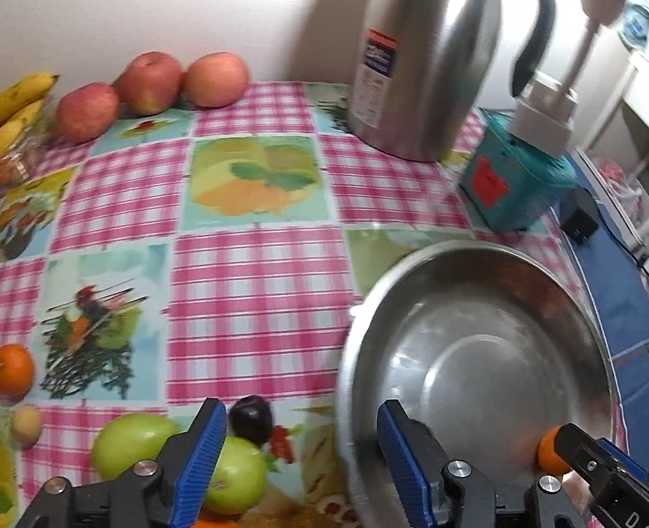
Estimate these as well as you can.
Next, the distance between the surface at (23, 369) and the surface at (535, 213).
Answer: approx. 42.6 centimeters
Next, the distance between the surface at (447, 324) and the surface at (542, 242).
Answer: approx. 17.4 centimeters
Next, the distance between the surface at (170, 266) and the surface at (318, 185).
Answer: approx. 13.5 centimeters
What distance is the surface at (542, 242) from the camera at?
Answer: approx. 28.6 centimeters
Please tell me the depth of the surface at (478, 370) as seen from the camera.
Answer: approx. 20.0 centimeters
